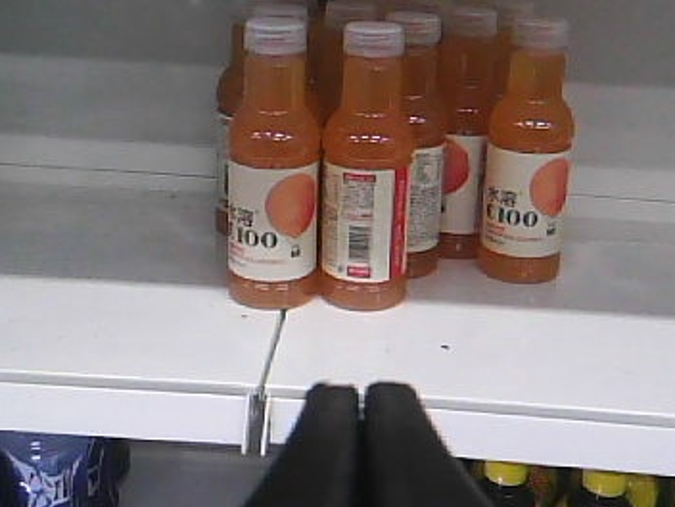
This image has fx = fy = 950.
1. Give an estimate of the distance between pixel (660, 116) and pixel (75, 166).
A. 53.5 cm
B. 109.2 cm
A
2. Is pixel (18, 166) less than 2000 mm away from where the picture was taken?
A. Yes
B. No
A
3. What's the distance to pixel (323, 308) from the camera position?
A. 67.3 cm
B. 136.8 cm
A
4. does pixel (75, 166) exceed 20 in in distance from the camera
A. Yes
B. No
A
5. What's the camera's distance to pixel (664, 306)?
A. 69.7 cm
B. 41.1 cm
A
